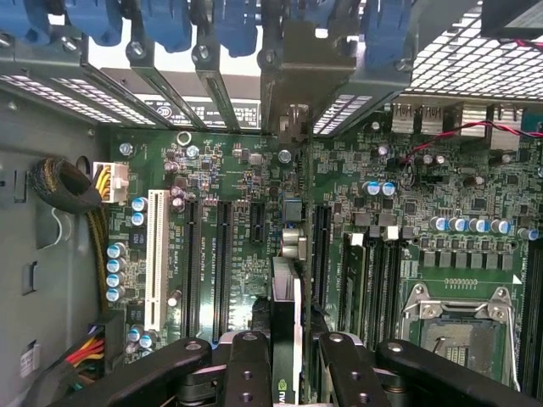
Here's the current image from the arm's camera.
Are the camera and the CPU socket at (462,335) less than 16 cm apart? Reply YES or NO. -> NO
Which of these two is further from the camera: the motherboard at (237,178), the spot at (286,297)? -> motherboard
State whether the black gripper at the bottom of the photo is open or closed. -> The gripper is closed around a thin upright card.
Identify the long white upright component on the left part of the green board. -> It is an expansion card slot on the motherboard.
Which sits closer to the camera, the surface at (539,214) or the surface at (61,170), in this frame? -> surface at (61,170)
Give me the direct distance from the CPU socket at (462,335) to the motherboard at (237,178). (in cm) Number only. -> 18.1
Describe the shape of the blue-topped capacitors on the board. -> Small cylinders with round tops
